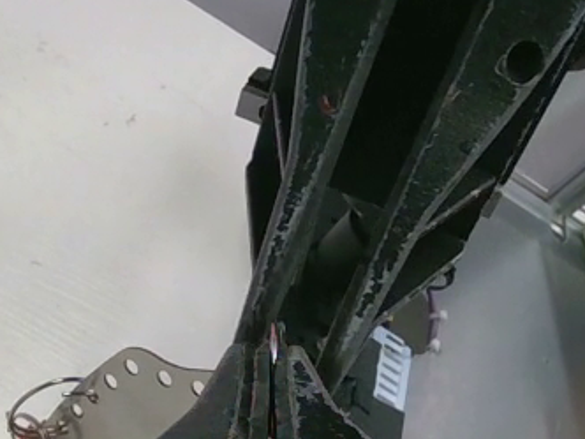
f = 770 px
The spot at pixel 416,411 sits 0.599 m from the camera.
In camera coordinates, the spot at pixel 348,314 has a depth of 0.159 m.
Seen from the camera, the spot at pixel 127,258 lies at a depth of 0.546 m.
The spot at pixel 129,342 is at a depth of 0.504 m.
Of the spot at pixel 282,231 and the spot at pixel 554,401, the one with the larger depth is the spot at pixel 554,401.
In camera coordinates, the spot at pixel 575,265 has a depth of 0.854 m.
